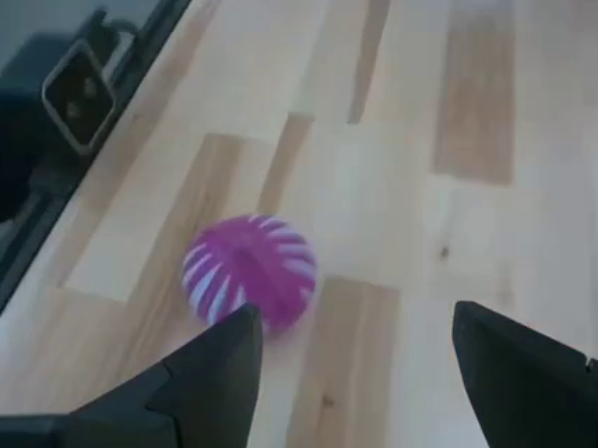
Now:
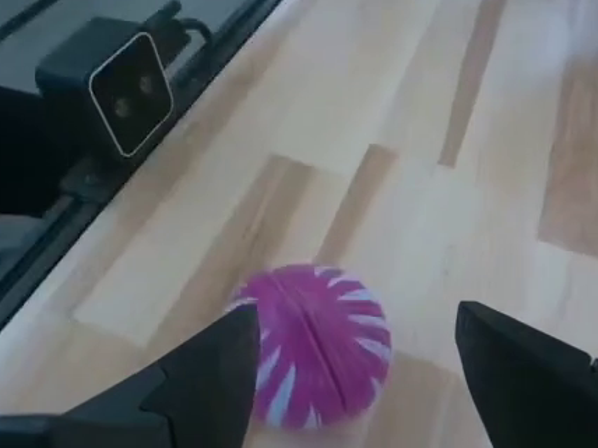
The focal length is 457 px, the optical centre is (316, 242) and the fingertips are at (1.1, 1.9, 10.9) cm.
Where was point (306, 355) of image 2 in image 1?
[251, 279]
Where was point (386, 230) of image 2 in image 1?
[309, 182]
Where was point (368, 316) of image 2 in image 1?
[297, 247]
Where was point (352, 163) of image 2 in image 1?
[276, 130]
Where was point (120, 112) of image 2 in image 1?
[73, 113]
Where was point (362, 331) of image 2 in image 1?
[291, 256]
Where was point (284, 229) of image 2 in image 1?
[226, 193]
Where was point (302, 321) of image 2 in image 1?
[245, 255]
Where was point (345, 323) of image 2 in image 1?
[278, 252]
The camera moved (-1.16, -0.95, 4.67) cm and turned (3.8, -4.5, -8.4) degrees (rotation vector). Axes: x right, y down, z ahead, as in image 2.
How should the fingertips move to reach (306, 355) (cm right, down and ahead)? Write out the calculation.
In image 1: (251, 279)
Lens distortion: small
Without the rotation = (251, 279) rotated by (-3.8, 4.5, 8.4) degrees = (280, 302)
Parallax in y = 302 - 355 = -53 px
Pixels from centre = 302 - 242 = 60 px
Depth = (focal length * move down - pixels from centre * move ahead) / parallax = (457 * (-0.95) - 60 * 4.67) / (-53) = (-434.15 - 280.2) / (-53) = -714.35 / (-53) = 13.5 cm
Right of the camera = (x - centre x) * depth / focal length = (306 - 316) * 13.5 / 457 = -0.3 cm
Down from the camera = (y - centre y) * depth / focal length = (355 - 242) * 13.5 / 457 = 3.3 cm
Offset = (right, down, depth) - fingertips = (-0.3, 3.3, 13.5) - (1.1, 1.9, 10.9) = (-1.4, 1.4, 2.6) cm
Would closing now pinch that exact spot? no
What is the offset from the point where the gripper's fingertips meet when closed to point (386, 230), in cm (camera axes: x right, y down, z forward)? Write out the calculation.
In image 1: (309, 182)
Lens distortion: small
Without the rotation = (309, 182) rotated by (-3.8, 4.5, 8.4) degrees = (351, 215)
Parallax in x = 351 - 386 = -35 px
Pixels from centre = 351 - 316 = 35 px
Depth = (focal length * move right - pixels from centre * move ahead) / parallax = (457 * (-1.16) - 35 * 4.67) / (-35) = (-530.12 - 163.45) / (-35) = -693.57 / (-35) = 19.8 cm
Right of the camera = (x - centre x) * depth / focal length = (386 - 316) * 19.8 / 457 = 3.0 cm
Down from the camera = (y - centre y) * depth / focal length = (230 - 242) * 19.8 / 457 = -0.5 cm
Offset = (right, down, depth) - fingertips = (3.0, -0.5, 19.8) - (1.1, 1.9, 10.9) = (1.9, -2.4, 8.9) cm
Would closing now pinch that exact spot? no
